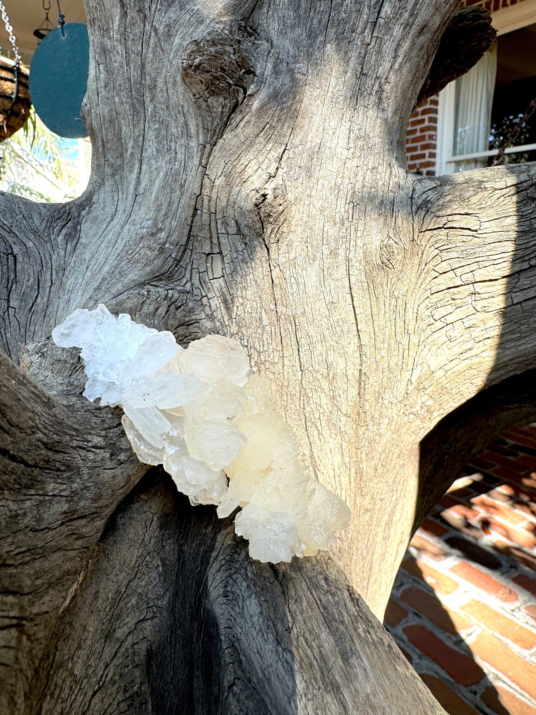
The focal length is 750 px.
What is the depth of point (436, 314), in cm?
87.8
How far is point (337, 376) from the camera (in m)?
0.85
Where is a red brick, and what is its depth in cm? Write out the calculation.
Location: (444, 656)
Opposite edges: (405, 627), (479, 681)
Size in pixels = √((479 − 405)² + (681 − 627)²) = 92 px
True size ≈ 17.0 cm
Depth = focal length × true size ÷ size in pixels = 750 × 17.0 ÷ 92 = 138.6 cm
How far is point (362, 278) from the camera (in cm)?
87.5
